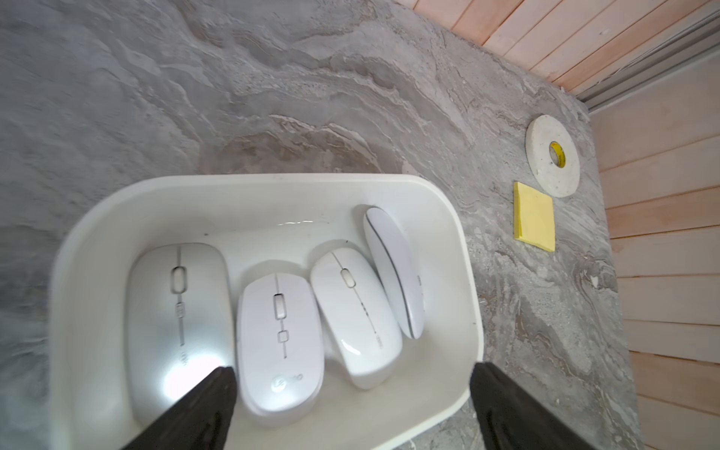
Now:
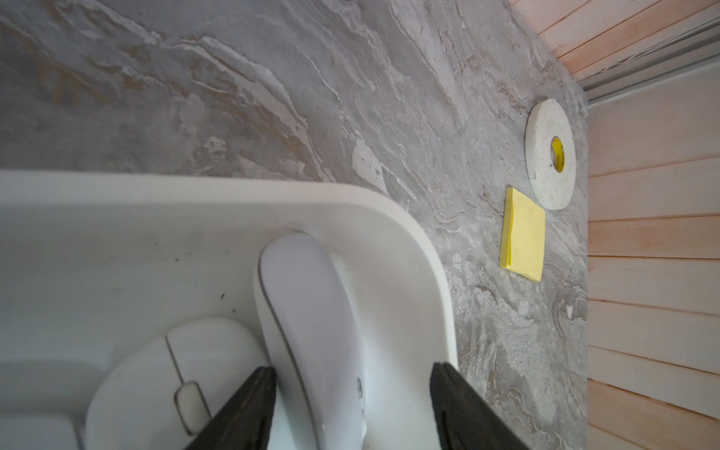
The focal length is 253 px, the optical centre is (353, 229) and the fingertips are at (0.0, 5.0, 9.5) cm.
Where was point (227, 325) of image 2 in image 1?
[353, 250]
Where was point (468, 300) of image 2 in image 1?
[490, 260]
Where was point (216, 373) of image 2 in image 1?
[353, 267]
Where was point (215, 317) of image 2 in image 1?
[348, 247]
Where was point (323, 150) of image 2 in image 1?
[386, 169]
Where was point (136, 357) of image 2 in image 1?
[321, 258]
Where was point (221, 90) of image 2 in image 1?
[338, 146]
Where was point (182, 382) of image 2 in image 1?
[342, 268]
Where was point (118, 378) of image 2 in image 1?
[319, 265]
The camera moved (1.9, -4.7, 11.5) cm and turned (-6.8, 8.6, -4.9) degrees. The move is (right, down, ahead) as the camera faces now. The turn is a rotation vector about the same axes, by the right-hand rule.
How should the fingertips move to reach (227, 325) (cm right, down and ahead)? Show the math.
Match in image 1: (353, 250)
Lens distortion: small
Corrected for the turn = (353, 250) rotated by (6.8, -8.6, 4.9) degrees = (314, 218)
Disparity in y = 218 - 325 = -107 px
Pixels from centre = 218 - 229 = -11 px
Depth = (focal length * move down - pixels from centre * move ahead) / disparity = (253 * (-4.7) - (-11) * 11.5) / (-107) = (-1189.1 - (-126.5)) / (-107) = -1062.6 / (-107) = 9.9 cm
Right of the camera: about -5.0 cm
Down from the camera: about 3.5 cm
From the fingertips = (right, down, depth) - fingertips = (-5.0, 3.5, 9.9) - (0.0, 5.0, 9.5) = (-5.0, -1.5, 0.4) cm
Between the fingers? maybe
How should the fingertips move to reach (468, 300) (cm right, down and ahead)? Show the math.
Match in image 1: (490, 260)
Lens distortion: small
Corrected for the turn = (490, 260) rotated by (6.8, -8.6, 4.9) degrees = (442, 238)
Disparity in y = 238 - 300 = -62 px
Pixels from centre = 238 - 229 = 9 px
Depth = (focal length * move down - pixels from centre * move ahead) / disparity = (253 * (-4.7) - 9 * 11.5) / (-62) = (-1189.1 - 103.5) / (-62) = -1292.6 / (-62) = 20.8 cm
Right of the camera: about 9.5 cm
Down from the camera: about 5.5 cm
From the fingertips = (right, down, depth) - fingertips = (9.5, 5.5, 20.8) - (0.0, 5.0, 9.5) = (9.5, 0.5, 11.3) cm
Between the fingers? no
